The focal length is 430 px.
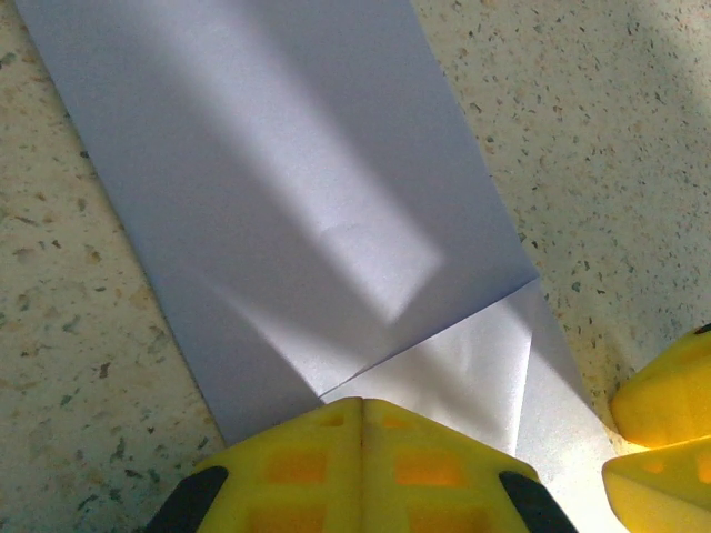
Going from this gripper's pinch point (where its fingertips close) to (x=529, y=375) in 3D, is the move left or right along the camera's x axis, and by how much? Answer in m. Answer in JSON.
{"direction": "right", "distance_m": 0.048}

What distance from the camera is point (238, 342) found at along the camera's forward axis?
0.291 feet

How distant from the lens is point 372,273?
0.11 metres

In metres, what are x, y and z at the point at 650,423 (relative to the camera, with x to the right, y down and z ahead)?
(0.089, 0.047, 0.128)

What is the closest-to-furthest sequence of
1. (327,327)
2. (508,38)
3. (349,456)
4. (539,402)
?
1. (349,456)
2. (327,327)
3. (539,402)
4. (508,38)

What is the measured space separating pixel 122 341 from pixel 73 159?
0.04m

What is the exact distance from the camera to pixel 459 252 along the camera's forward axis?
11.9cm

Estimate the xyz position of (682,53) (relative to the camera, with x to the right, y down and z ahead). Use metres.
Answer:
(0.157, -0.101, 0.205)

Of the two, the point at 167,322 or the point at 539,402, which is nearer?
the point at 167,322

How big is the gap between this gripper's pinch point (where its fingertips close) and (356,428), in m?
0.02

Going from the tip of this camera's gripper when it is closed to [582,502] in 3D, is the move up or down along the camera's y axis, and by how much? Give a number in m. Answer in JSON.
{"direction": "down", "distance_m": 0.033}

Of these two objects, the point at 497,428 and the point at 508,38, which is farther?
the point at 508,38

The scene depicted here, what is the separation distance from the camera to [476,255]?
122 mm

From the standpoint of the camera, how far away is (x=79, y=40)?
3.40 inches

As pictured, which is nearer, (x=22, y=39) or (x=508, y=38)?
(x=22, y=39)

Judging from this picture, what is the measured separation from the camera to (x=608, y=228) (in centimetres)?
15.2

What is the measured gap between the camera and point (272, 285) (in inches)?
3.71

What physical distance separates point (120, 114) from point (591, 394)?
0.15 meters

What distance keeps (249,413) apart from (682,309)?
16.6cm

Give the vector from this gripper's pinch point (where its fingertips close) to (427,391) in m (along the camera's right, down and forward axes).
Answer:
(0.016, -0.003, 0.013)

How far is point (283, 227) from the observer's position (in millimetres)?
98

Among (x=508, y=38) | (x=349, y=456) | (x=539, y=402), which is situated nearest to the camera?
(x=349, y=456)

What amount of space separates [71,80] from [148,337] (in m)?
0.05

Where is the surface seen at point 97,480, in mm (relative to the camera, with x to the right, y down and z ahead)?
(-45, 37, 74)

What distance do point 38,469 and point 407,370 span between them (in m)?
0.07

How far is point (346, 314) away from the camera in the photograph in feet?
0.33

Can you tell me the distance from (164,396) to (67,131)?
54 millimetres
